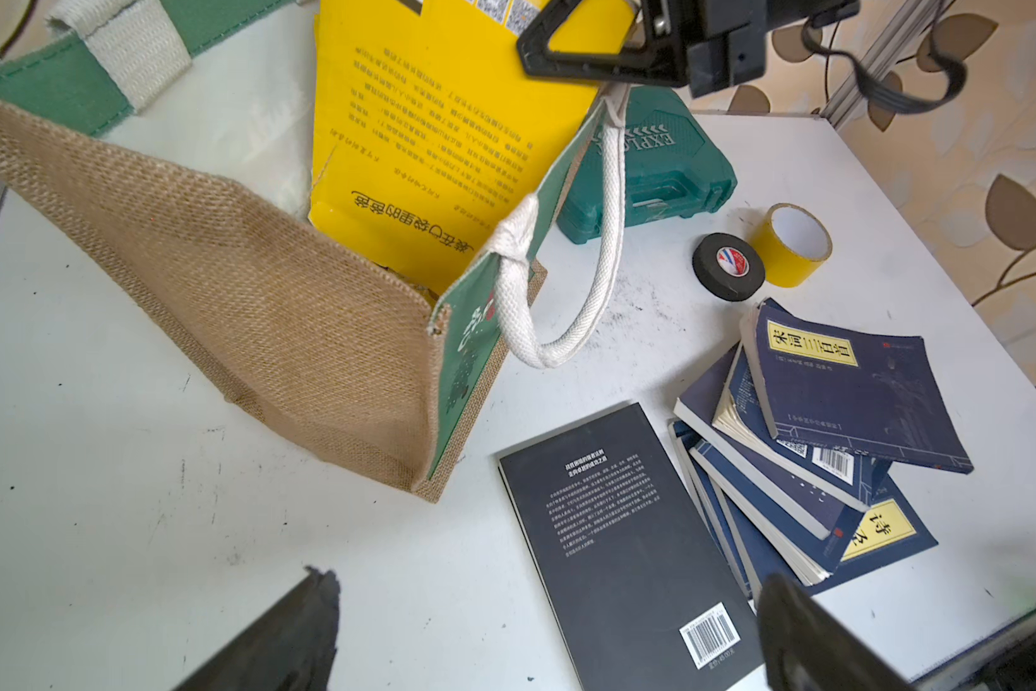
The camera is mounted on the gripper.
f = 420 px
Order the navy book at (847, 388) and the black tape roll at (729, 270) by distance to the camera: which is closest? Answer in a sentence.
The navy book is nearer the lens.
Before the grasp: does the black tape roll at (729, 270) fit within a 17 cm grip aperture?
yep
Tell me which of the black book at (653, 614) and the canvas bag at (363, 369) sits nearer to the lens. Answer in a sentence.
That would be the canvas bag.
